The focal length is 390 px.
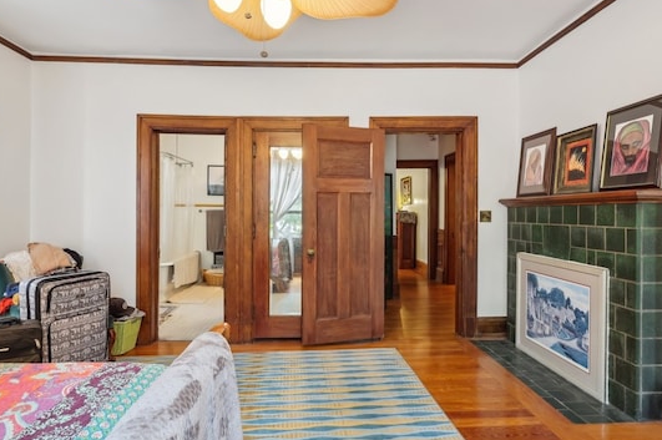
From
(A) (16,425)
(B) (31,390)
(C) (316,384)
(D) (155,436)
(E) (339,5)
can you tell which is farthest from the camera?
(C) (316,384)

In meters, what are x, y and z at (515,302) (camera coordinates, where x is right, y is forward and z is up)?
(1.69, 3.64, -0.75)

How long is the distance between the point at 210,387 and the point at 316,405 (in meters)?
1.60

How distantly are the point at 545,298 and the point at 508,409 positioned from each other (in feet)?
3.59

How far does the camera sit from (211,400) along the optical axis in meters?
1.04

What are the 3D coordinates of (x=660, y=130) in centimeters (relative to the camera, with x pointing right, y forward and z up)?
(187, 226, 51)

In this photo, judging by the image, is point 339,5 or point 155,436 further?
point 339,5

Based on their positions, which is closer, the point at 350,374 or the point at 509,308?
the point at 350,374

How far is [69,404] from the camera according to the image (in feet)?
3.59

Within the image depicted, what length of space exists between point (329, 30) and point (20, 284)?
2.90 m

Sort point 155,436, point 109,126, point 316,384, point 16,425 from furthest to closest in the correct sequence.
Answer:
point 109,126 > point 316,384 > point 16,425 > point 155,436

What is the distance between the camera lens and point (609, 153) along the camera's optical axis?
2615 millimetres

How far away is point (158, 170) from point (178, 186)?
8.05 ft

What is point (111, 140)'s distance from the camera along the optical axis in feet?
11.8

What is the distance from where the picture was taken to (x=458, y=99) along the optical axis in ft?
12.5

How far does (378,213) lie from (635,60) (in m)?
2.12

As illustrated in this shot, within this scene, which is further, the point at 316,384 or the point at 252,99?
the point at 252,99

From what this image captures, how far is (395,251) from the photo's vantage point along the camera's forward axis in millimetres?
5626

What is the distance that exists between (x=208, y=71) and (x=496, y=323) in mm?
3675

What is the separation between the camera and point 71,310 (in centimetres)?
278

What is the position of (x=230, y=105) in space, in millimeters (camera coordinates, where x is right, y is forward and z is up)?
(-960, 3674, 1090)

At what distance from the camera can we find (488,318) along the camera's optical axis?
3857 mm

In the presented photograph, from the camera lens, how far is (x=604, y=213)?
255 centimetres
